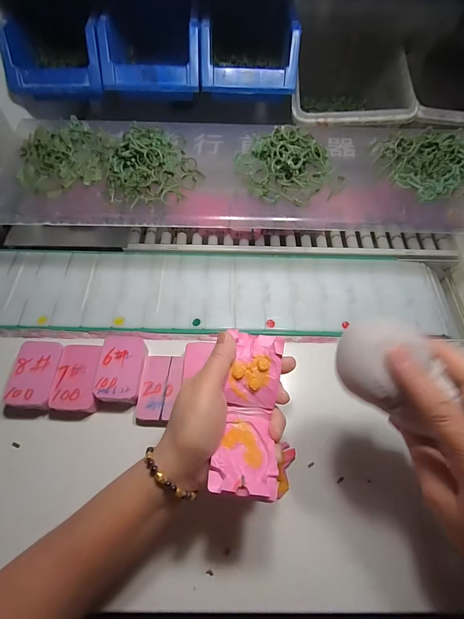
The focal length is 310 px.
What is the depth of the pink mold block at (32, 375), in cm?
34.8
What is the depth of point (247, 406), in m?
0.26
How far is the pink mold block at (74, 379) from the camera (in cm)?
35.1
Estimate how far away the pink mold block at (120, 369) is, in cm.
35.3
